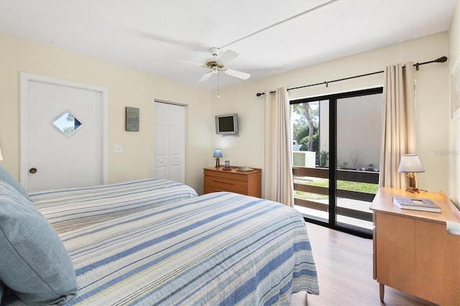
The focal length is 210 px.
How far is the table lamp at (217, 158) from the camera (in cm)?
427.9
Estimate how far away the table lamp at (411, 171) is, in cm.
208.2
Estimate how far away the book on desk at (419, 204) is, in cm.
164.5
